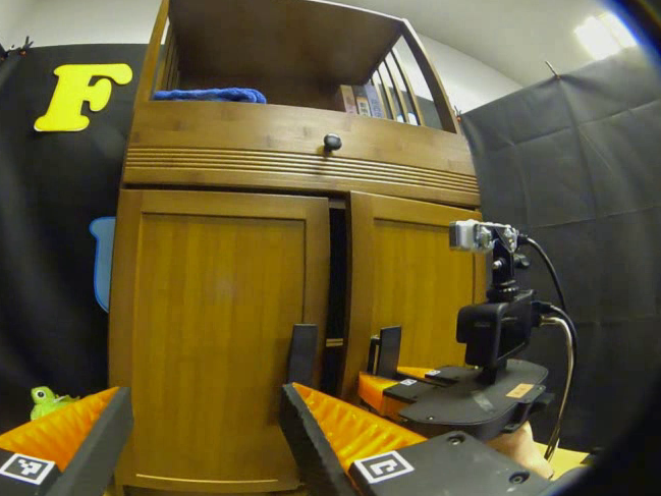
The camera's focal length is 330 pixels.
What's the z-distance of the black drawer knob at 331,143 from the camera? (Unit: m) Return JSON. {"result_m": 0.435}
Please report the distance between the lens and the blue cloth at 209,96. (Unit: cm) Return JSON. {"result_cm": 45.2}
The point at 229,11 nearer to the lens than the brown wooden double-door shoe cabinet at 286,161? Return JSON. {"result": false}
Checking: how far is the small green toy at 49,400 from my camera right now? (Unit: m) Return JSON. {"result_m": 0.334}
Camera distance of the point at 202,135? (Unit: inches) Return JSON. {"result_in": 15.5}
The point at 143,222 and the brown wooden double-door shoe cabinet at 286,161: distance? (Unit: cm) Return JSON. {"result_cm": 21.4}
